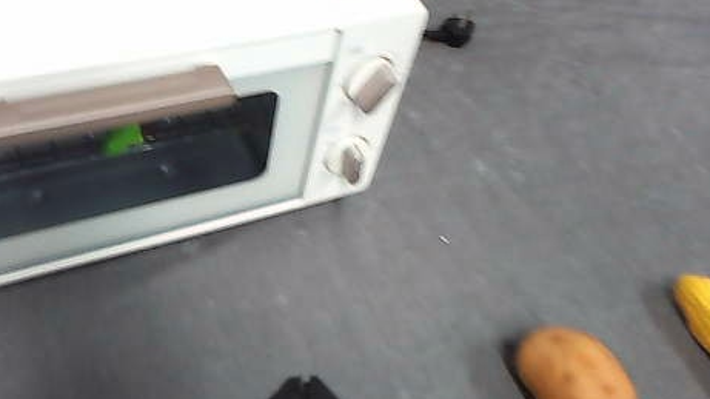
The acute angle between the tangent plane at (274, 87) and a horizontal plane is 86 deg.
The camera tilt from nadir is 43 deg.
